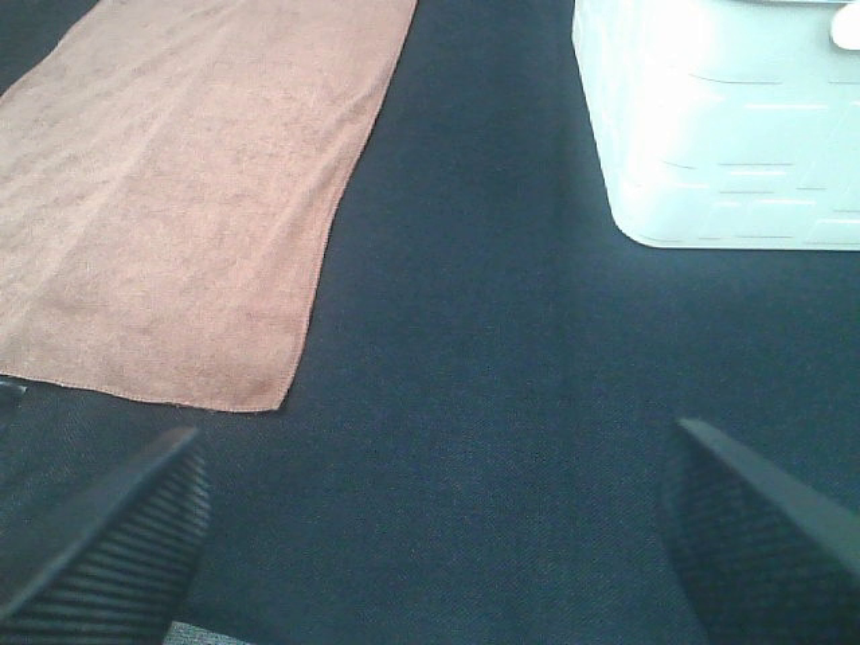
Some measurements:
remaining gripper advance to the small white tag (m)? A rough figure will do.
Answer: Around 0.19 metres forward.
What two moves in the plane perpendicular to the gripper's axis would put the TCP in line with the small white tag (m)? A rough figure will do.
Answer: Move the gripper 0.17 metres right and 0.08 metres up.
